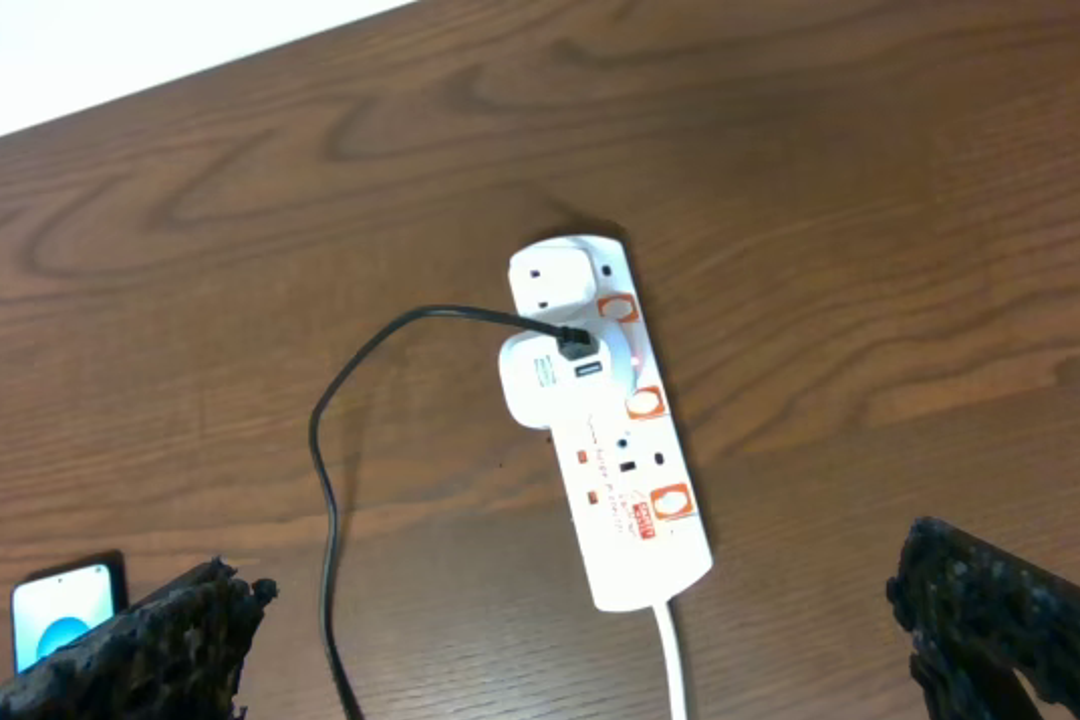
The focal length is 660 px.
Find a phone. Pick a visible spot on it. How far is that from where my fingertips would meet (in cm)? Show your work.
Where the fingertips would meet: at (542, 600), depth: about 9.5 cm
Phone: at (69, 595), depth: about 40.9 cm
Ahead = object depth - fingertip depth = 40.9 - 9.5 = 31.4 cm
Right of the fingertips: about -30.0 cm
Down from the fingertips: about 11.4 cm
Total distance = sqrt(ahead^2 + right^2 + down^2) = sqrt(31.4^2 + (-30.0)^2 + 11.4^2) = 44.9 cm
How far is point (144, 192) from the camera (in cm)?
46.9
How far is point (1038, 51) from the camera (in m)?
0.390
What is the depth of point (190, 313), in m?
0.444
